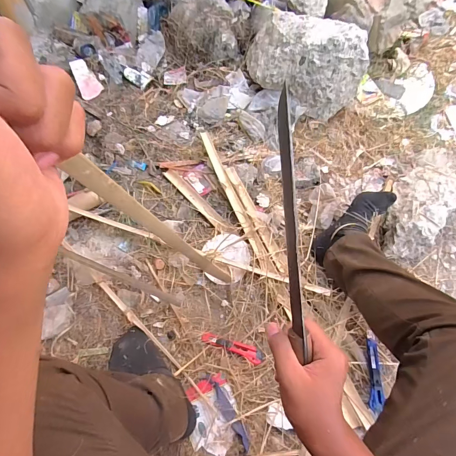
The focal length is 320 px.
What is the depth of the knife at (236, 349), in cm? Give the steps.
Edge pixels: (204, 333), (263, 359)
Real size parallel to the image plane ≈ 14.3 cm
Apparent size = √((263 − 204)² + (359 − 333)²) = 64 px
Depth = focal length × real size / apparent size = 320 × 14.3 / 64 = 71.5 cm
